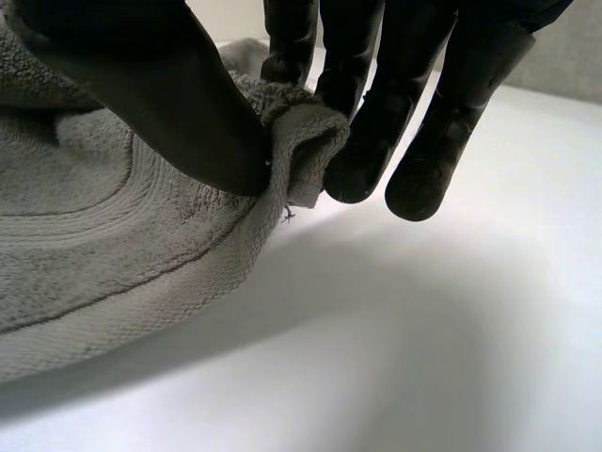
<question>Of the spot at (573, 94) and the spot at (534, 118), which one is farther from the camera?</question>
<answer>spot at (573, 94)</answer>
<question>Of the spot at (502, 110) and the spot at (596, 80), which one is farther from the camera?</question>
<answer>spot at (596, 80)</answer>
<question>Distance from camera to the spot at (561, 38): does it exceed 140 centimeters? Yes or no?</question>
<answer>No.</answer>
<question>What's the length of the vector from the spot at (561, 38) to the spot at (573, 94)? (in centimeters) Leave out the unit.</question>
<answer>8.7</answer>
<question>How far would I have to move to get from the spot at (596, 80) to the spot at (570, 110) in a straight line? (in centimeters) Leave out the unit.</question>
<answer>10.2</answer>
